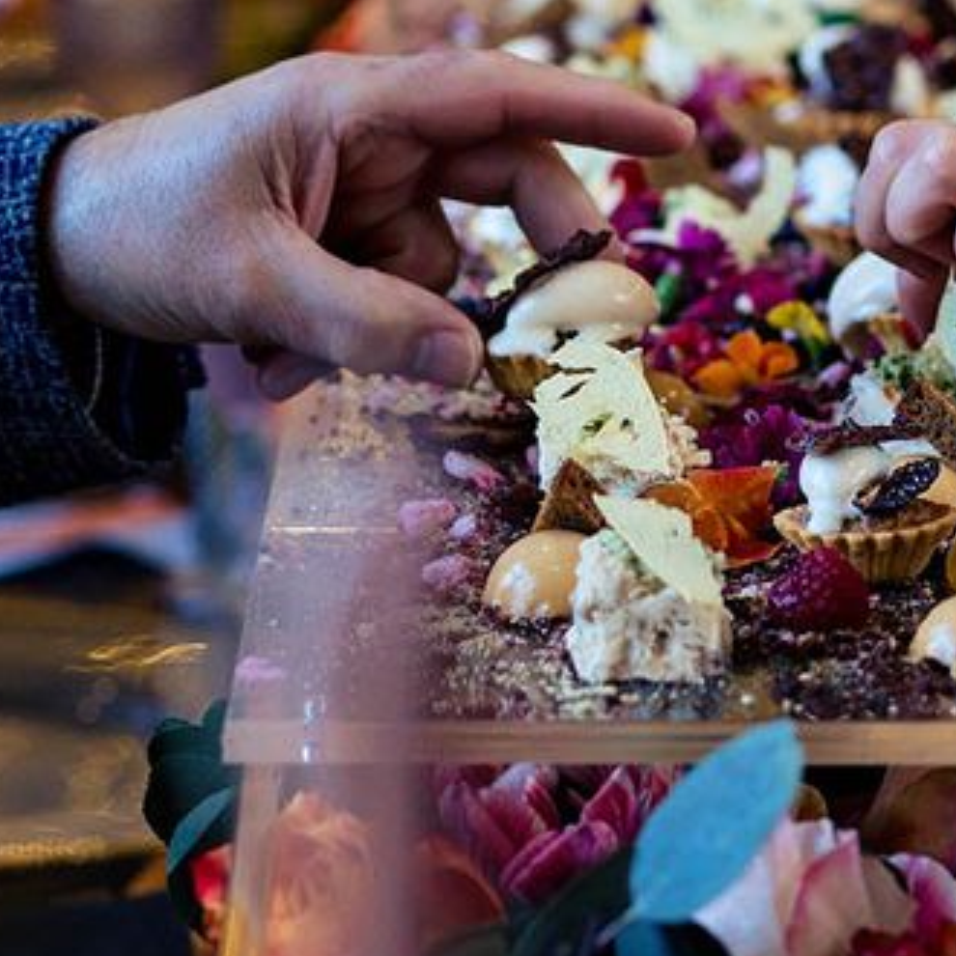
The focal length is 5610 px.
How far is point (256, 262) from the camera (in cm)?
130.8
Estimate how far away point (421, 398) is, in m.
1.315
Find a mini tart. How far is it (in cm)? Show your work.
Location: (592, 320)
Edges: (491, 351), (635, 270)
Size in pixels = sqrt((635 - 491)^2 + (351 - 270)^2) = 165 px
Real size ≈ 4.0 cm
Distance from the camera = focal length * real size / size in pixels = 5610 * 4.0 / 165 = 136.0 cm
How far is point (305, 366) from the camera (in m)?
1.332
